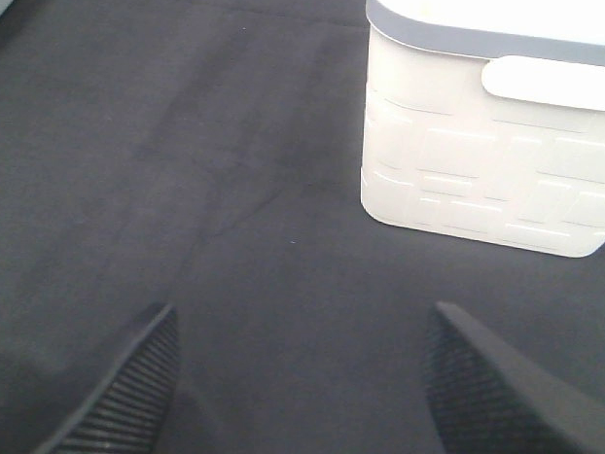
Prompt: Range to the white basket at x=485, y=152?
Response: 358 millimetres.

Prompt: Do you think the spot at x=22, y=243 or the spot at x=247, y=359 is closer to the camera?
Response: The spot at x=247, y=359.

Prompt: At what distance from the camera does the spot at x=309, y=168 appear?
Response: 505 millimetres.

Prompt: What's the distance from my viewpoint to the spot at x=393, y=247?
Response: 445 millimetres.

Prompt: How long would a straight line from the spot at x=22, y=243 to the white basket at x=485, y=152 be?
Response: 401 millimetres.

